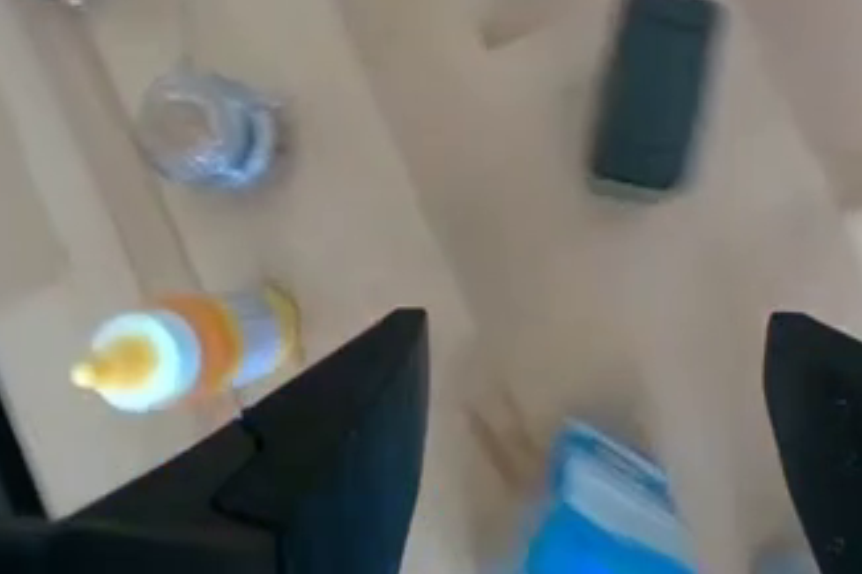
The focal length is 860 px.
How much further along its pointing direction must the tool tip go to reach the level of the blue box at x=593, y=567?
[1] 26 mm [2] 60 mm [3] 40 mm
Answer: [2]
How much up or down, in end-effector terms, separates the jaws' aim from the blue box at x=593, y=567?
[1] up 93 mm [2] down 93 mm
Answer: [2]
